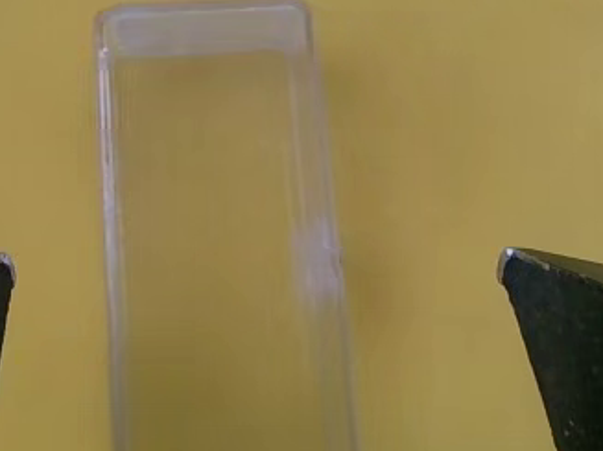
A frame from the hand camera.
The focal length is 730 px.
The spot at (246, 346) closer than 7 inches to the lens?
yes
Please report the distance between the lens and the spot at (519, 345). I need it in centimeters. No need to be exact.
~11 centimeters
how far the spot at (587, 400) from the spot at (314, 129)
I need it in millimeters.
~62 millimeters
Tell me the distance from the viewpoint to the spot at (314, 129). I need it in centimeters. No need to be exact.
~13 centimeters
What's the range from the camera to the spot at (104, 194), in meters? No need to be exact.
~0.12 meters
